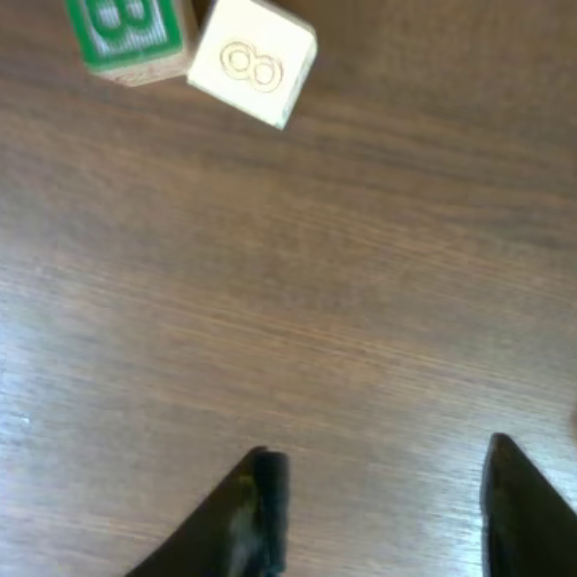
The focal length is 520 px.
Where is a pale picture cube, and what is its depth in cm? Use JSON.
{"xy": [257, 48], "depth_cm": 15.6}
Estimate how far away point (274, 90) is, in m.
0.16
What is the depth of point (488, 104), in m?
0.19
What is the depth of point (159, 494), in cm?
22.5
